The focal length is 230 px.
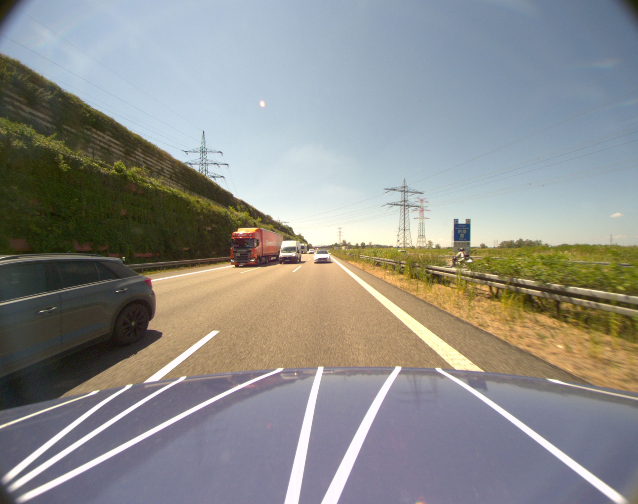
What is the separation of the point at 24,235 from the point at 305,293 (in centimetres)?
1662

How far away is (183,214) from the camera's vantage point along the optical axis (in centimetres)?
2849

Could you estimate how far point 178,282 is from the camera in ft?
42.7

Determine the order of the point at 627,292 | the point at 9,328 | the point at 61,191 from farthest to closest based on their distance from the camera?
the point at 61,191, the point at 627,292, the point at 9,328

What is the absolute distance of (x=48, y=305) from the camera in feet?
9.85

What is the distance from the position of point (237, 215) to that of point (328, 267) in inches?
1380

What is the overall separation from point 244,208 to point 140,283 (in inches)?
2723

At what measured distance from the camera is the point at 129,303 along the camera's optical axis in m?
3.88

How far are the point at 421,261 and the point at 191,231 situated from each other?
28.7m

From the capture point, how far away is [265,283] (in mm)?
11547

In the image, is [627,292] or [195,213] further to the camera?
[195,213]

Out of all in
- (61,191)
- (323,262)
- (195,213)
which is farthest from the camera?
(195,213)

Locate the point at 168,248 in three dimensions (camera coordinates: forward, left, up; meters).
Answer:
(24.10, 15.73, 0.39)

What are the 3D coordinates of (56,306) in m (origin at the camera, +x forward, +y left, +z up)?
(2.91, 3.29, -0.69)

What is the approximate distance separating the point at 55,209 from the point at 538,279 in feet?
77.2

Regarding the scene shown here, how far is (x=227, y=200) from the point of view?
56.5m

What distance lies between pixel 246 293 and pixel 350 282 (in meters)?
4.76

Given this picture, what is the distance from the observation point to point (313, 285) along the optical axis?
34.6 feet

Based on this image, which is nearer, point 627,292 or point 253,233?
point 627,292

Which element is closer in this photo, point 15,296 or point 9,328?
point 9,328

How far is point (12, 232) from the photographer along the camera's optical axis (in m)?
12.5

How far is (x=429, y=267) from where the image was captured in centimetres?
929

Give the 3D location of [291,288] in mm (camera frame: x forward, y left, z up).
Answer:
(9726, 1176, -1566)
